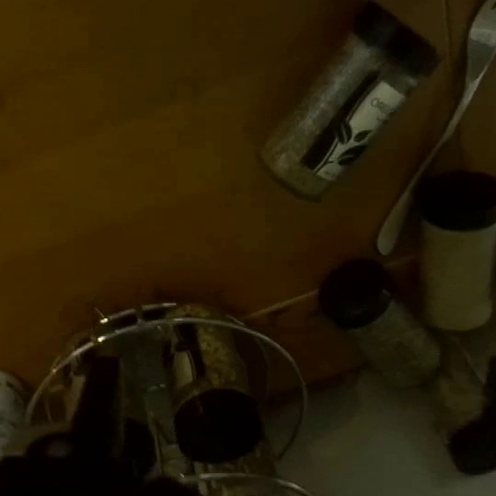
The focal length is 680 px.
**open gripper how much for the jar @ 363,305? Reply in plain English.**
That'd be about 37 millimeters.

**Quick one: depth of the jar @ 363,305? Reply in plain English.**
Its depth is about 404 millimeters.

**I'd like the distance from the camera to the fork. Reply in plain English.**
The camera is 336 millimeters from the fork.

